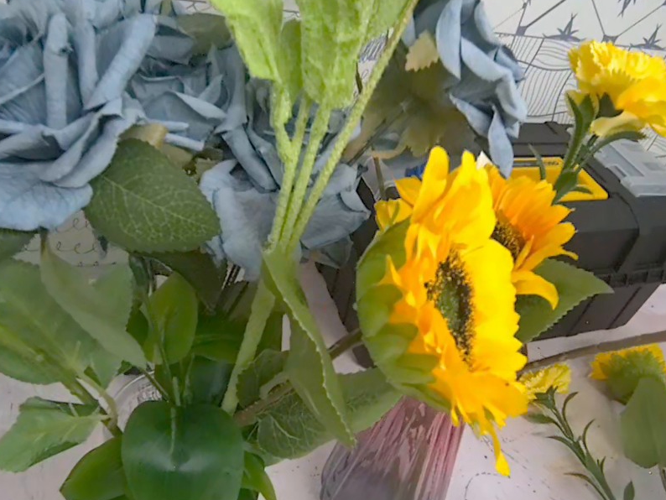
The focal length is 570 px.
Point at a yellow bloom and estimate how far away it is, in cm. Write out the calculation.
Pixel: (626, 77)
Edges: (628, 130), (630, 51)
Size in the image = sqrt((630 - 628)^2 + (130 - 51)^2) = 79 px
True size: about 4.0 cm
Distance = focal length * true size / size in the image = 570 * 4.0 / 79 = 28.9 cm
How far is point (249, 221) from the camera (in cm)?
24.3
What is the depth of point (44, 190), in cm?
17.0
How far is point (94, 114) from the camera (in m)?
0.17
